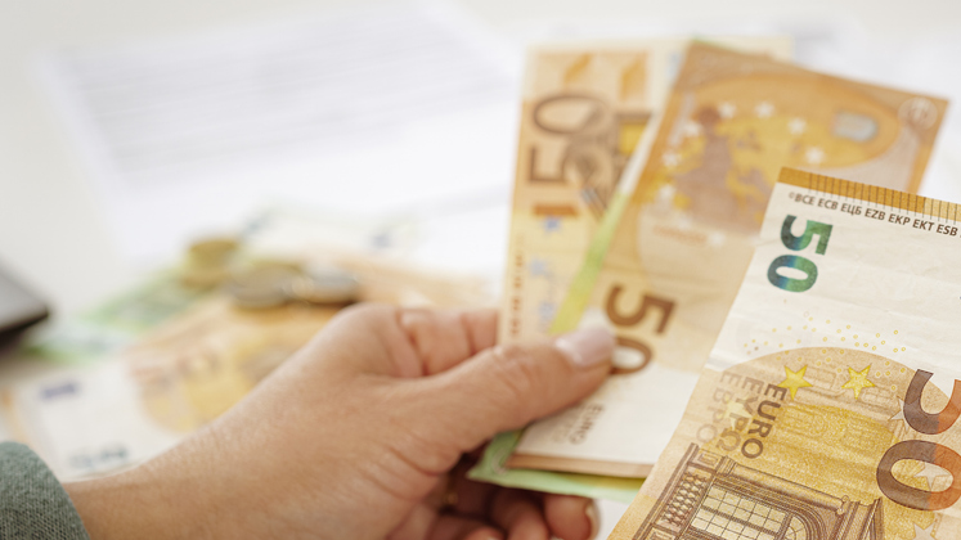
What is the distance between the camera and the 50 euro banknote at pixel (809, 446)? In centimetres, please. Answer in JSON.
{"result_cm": 31.9}
